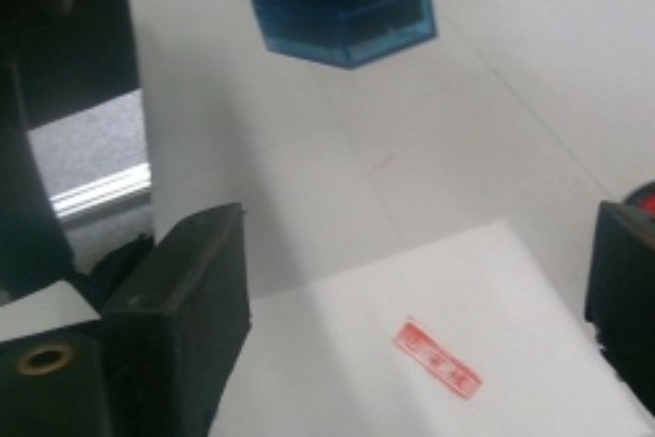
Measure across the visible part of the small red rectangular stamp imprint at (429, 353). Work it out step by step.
True span ~ 3.5 cm
Edge pixels: (401, 331), (476, 391)
Span in the image = sqrt((476 - 401)**2 + (391 - 331)**2) = 96 px
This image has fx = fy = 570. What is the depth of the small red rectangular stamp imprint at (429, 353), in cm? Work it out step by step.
Depth = focal length * true span / span in the image = 570 * 3.5 / 96 = 20.8 cm
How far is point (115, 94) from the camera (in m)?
1.268
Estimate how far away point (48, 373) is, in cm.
6.1
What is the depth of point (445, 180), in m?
0.267
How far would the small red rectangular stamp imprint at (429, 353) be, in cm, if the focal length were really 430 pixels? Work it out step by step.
Depth = focal length * true span / span in the image = 430 * 3.5 / 96 = 15.7 cm
